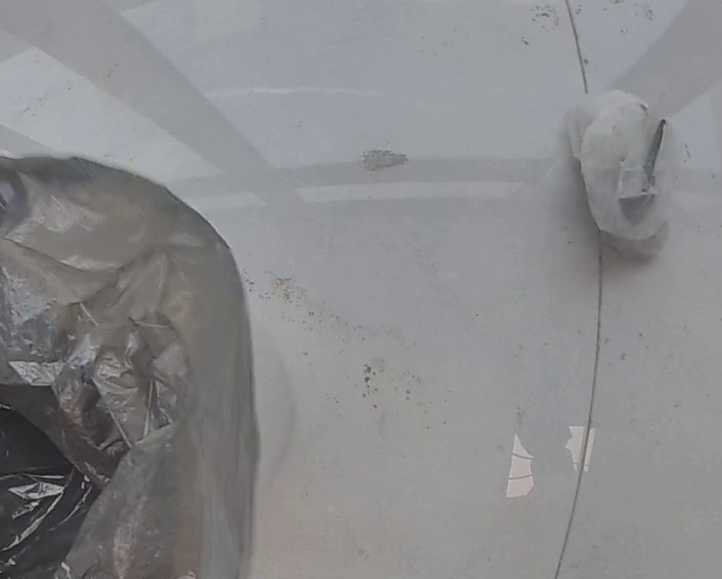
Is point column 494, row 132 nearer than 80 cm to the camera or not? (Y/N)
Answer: Y
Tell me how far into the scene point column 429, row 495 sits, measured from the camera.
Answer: roughly 33.3 cm
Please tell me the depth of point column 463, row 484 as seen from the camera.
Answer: roughly 33.2 cm
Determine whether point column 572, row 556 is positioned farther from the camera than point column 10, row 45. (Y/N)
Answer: N
